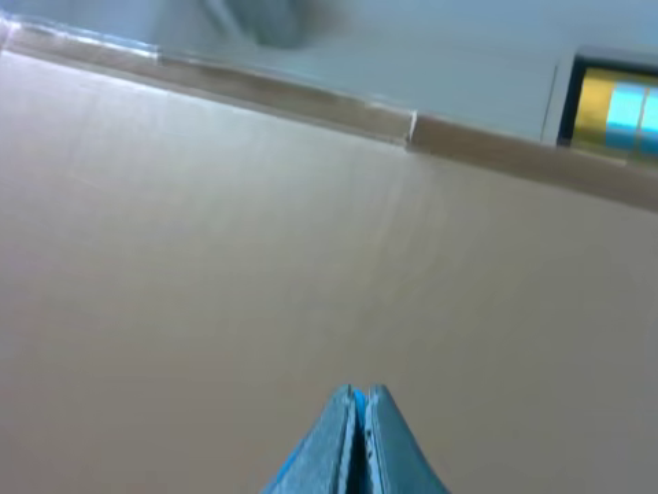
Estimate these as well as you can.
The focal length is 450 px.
Compute the depth of point 591,99 in camera coordinates. In inches, please. Reply in plain English.
Roughly 26.7 inches.
What distance is there between point 311,235 and point 591,99? In inches, please. Reply in plain English.
The distance is about 22.0 inches.
whats closer to the camera point 532,114 or point 300,231
Reply in plain English.
Point 300,231, it seems.
Along the viewing direction, how far away is point 107,258? In inches, please. Reply in plain English.
It's about 17.9 inches away.
Depth of point 370,140 from the viewer? In inches, please. Reply in plain English.
Roughly 16.6 inches.
distance from camera to point 383,290? In inches, please. Reply in plain English.
15.4 inches from the camera.
Distance of point 311,235 from the lens? In inches, please. Reply in plain English.
I'd say 16.3 inches.
Length of the straight line joining point 300,231 and point 532,114? In inches, please. Reply in plain English.
I get 28.7 inches.
